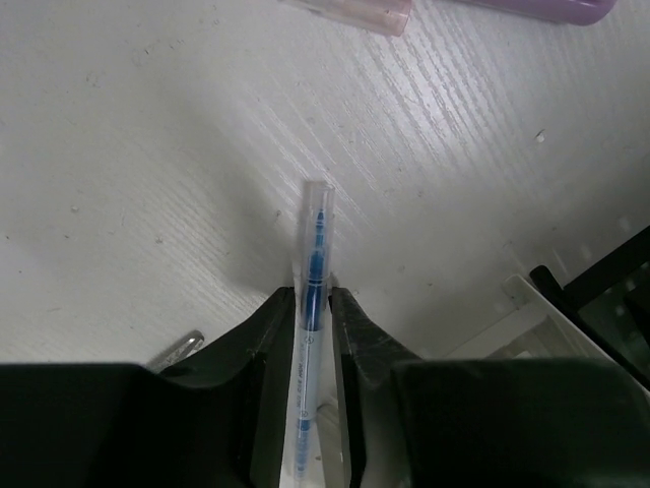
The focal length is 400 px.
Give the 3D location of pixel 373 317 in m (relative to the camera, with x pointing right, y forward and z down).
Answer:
(0.018, 0.161, 0.027)

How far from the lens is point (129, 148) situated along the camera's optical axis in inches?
4.70

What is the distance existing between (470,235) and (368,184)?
0.150 ft

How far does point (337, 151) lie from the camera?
12.8cm

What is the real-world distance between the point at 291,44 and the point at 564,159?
0.10m

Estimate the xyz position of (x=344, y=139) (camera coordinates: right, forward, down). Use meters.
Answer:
(0.005, 0.127, -0.035)

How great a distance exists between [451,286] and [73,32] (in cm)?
14.8

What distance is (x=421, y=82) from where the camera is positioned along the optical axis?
0.399ft

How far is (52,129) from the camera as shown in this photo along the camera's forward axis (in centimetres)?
11.4

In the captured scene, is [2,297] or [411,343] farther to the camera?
[411,343]

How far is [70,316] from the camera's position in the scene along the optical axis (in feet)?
0.47

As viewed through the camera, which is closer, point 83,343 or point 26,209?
point 26,209

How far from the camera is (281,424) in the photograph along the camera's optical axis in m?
0.11

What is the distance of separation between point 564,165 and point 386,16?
8.3 cm

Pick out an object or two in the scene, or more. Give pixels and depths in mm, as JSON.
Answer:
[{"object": "thin blue pen", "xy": [316, 254], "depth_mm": 144}]

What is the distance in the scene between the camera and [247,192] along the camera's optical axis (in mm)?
130

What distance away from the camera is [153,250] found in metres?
0.14

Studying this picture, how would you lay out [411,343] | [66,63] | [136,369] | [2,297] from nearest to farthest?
1. [136,369]
2. [66,63]
3. [2,297]
4. [411,343]
